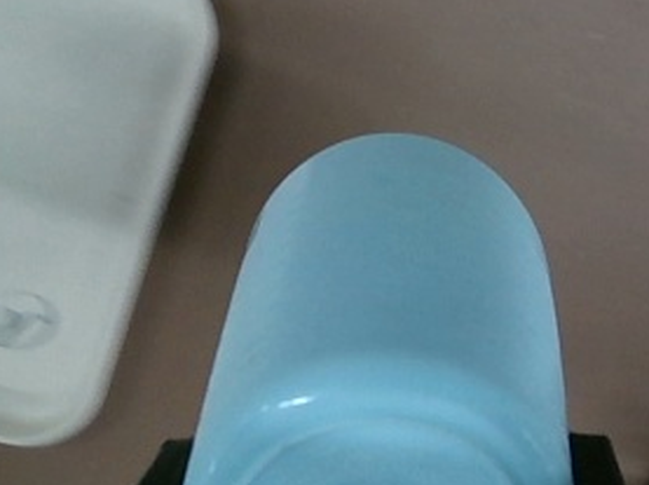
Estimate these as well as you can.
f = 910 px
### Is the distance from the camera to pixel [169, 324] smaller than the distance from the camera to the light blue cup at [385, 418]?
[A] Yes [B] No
[B]

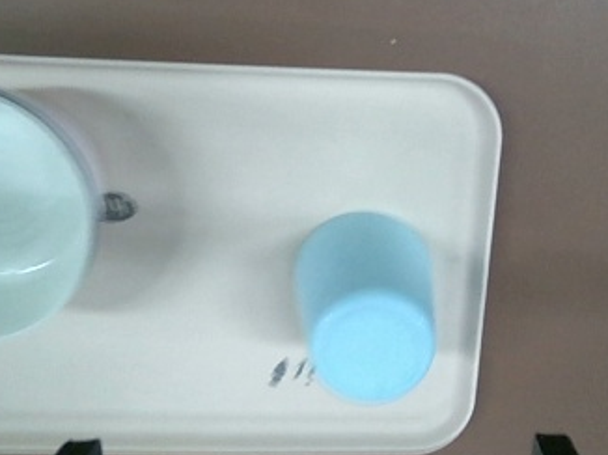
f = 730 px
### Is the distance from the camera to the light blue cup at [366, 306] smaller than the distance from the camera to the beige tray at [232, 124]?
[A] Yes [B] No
[A]

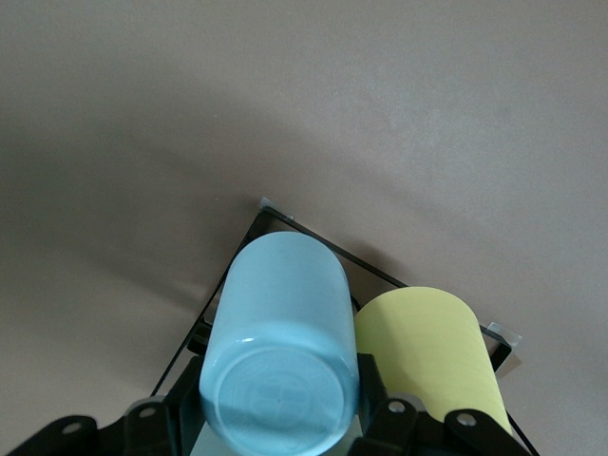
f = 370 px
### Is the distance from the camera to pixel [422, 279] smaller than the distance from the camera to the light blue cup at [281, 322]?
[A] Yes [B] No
[B]

